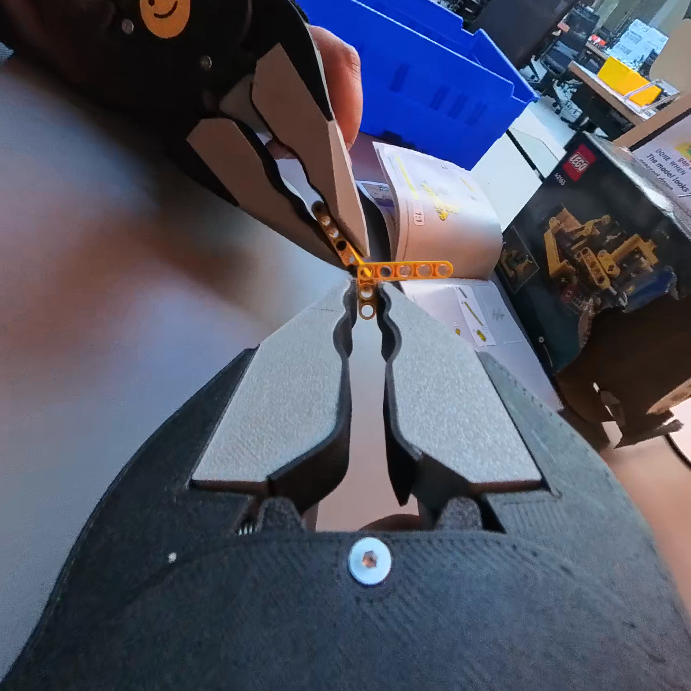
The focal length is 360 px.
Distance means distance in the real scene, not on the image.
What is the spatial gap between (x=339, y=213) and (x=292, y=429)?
0.121m

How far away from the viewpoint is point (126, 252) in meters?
0.195

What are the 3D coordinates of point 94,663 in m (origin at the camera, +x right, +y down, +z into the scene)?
(-0.028, 0.036, 0.046)

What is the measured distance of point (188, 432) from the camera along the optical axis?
0.077 metres

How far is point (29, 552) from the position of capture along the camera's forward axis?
0.417 feet

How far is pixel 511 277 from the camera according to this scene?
0.300 m

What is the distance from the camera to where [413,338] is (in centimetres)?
10.0

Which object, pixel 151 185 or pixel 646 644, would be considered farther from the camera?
pixel 151 185

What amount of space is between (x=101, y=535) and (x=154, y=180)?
234mm

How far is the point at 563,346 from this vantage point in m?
0.248

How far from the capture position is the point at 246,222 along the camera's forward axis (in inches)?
9.39

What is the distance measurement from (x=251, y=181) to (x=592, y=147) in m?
0.234

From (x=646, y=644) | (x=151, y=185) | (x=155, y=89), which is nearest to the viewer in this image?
(x=646, y=644)

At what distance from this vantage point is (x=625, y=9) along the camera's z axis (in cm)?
411.1

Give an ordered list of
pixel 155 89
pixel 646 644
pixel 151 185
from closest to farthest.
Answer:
pixel 646 644, pixel 155 89, pixel 151 185

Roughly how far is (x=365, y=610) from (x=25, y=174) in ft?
0.869

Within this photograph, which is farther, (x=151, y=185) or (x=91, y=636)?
(x=151, y=185)

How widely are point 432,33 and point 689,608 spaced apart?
0.623 metres

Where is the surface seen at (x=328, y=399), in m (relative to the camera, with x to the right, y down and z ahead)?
(-0.003, 0.012, 0.082)

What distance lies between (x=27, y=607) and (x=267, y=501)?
11.3cm

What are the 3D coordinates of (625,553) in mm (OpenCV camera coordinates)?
(43, 32, 55)

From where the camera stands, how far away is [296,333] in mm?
103

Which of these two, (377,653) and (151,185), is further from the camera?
(151,185)
